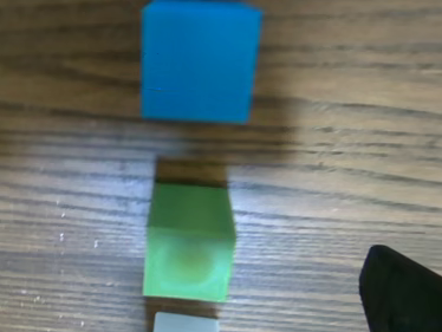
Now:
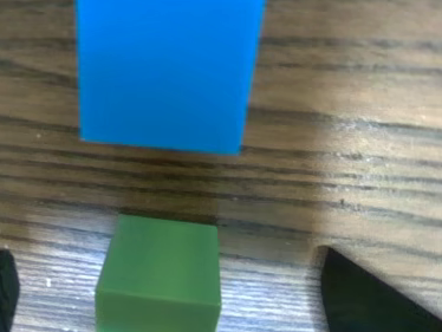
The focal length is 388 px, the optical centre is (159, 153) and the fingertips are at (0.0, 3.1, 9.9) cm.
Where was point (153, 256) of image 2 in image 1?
[184, 208]
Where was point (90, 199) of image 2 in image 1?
[131, 172]
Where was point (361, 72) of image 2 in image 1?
[326, 68]
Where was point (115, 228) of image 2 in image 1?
[151, 195]
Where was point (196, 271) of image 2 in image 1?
[217, 217]
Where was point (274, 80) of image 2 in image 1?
[265, 76]
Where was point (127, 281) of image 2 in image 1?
[169, 223]
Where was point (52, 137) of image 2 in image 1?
[104, 125]
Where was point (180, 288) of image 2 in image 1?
[207, 226]
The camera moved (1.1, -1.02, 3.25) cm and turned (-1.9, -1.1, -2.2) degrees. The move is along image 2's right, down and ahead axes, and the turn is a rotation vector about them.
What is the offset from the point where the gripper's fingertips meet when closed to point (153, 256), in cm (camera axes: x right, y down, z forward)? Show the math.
Same point in image 1: (184, 208)
Lens distortion: small
Corrected for the turn = (184, 208) rotated by (1.9, 1.1, 2.2) degrees = (189, 196)
Parallax in y = 196 - 256 = -60 px
Pixels from centre = 196 - 153 = 43 px
Depth = (focal length * move down - pixels from centre * move ahead) / parallax = (388 * (-1.02) - 43 * 3.25) / (-60) = (-395.76 - 139.75) / (-60) = -535.51 / (-60) = 8.9 cm
Right of the camera = (x - centre x) * depth / focal length = (153 - 159) * 8.9 / 388 = -0.1 cm
Down from the camera = (y - centre y) * depth / focal length = (256 - 153) * 8.9 / 388 = 2.4 cm
From the fingertips = (right, down, depth) - fingertips = (-0.1, 2.4, 8.9) - (0.0, 3.1, 9.9) = (-0.1, -0.7, -1.0) cm
Between the fingers? maybe
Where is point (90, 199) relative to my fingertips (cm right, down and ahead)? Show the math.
Same point in image 1: (131, 172)
Lens distortion: small
Corrected for the turn = (131, 172) rotated by (1.9, 1.1, 2.2) degrees = (138, 158)
Parallax in x = 138 - 90 = 48 px
Pixels from centre = 138 - 159 = -21 px
Depth = (focal length * move right - pixels from centre * move ahead) / parallax = (388 * 1.1 - (-21) * 3.25) / 48 = (426.8 - (-68.25)) / 48 = 495.05 / 48 = 10.3 cm
Right of the camera = (x - centre x) * depth / focal length = (90 - 159) * 10.3 / 388 = -1.8 cm
Down from the camera = (y - centre y) * depth / focal length = (199 - 153) * 10.3 / 388 = 1.2 cm
From the fingertips = (right, down, depth) - fingertips = (-1.8, 1.2, 10.3) - (0.0, 3.1, 9.9) = (-1.8, -1.9, 0.4) cm
Between the fingers? maybe
